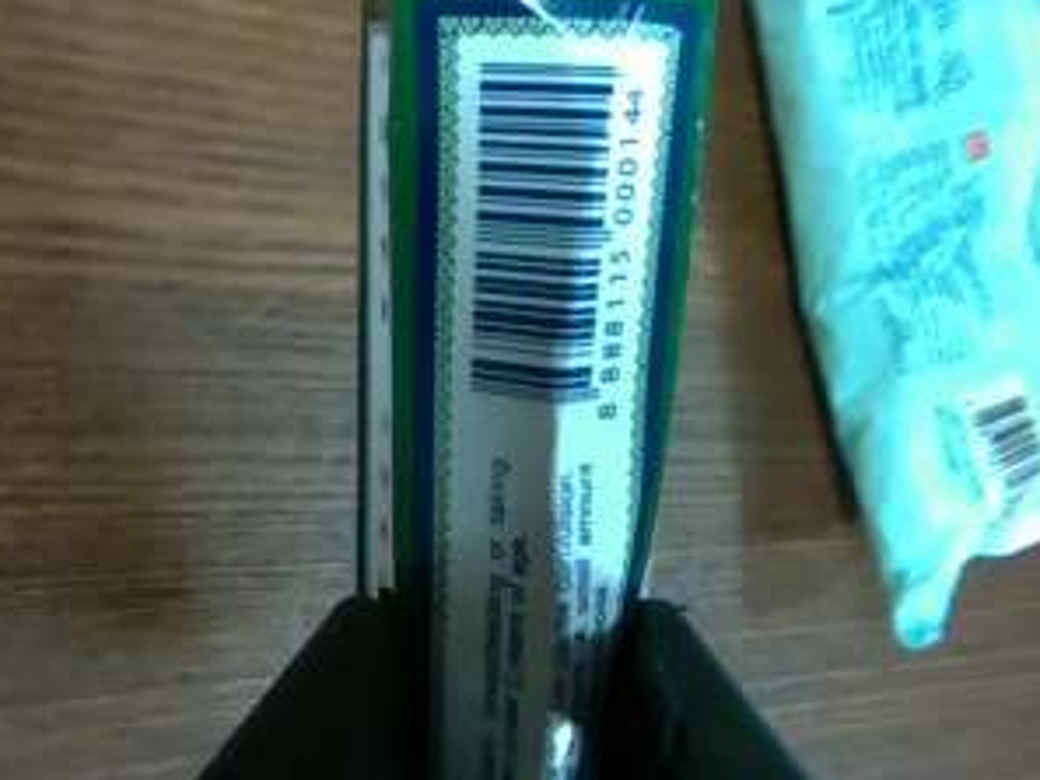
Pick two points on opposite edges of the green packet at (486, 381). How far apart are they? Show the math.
Real size ≈ 2.3 cm
Edges: (361, 376), (669, 390)
Size in pixels = √((669 - 361)² + (390 - 376)²) = 308 px
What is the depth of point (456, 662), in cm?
8.6
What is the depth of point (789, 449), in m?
0.204
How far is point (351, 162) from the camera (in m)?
0.158
